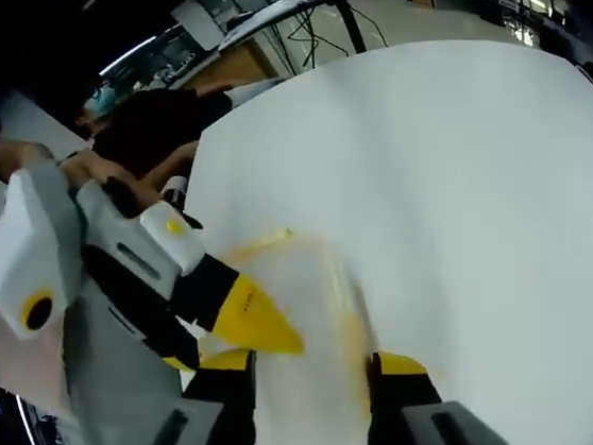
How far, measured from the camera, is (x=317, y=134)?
0.28m

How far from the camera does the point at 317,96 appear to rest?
32.7cm

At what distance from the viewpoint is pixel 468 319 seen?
0.413ft

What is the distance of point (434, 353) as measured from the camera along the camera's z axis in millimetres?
128

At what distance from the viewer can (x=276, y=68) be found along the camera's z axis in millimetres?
1621

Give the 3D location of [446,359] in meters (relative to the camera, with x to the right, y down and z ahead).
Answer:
(0.116, 0.104, 0.120)

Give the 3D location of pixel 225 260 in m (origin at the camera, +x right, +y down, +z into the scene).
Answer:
(-0.085, 0.045, 0.258)

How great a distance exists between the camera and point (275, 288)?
0.21 meters

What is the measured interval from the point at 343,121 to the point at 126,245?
0.914 ft

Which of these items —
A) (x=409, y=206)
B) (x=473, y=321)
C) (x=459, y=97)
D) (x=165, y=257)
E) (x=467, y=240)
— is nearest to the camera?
(x=165, y=257)

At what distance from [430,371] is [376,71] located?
1.369ft

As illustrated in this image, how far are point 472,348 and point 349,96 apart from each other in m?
0.35

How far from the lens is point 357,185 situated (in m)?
0.22

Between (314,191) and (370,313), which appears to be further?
(314,191)

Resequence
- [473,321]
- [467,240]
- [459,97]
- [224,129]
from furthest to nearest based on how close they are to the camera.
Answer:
[224,129] > [459,97] > [467,240] > [473,321]

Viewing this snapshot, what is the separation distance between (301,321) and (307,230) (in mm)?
89

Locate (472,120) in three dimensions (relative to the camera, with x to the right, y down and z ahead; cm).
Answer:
(21.1, -13.5, 19.2)

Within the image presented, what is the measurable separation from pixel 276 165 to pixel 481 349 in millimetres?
302

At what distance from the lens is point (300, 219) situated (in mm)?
235

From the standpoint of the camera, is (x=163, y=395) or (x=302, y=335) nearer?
(x=302, y=335)

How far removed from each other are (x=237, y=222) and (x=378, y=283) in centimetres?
18.3

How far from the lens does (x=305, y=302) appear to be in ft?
0.64

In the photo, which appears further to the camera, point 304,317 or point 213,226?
point 213,226
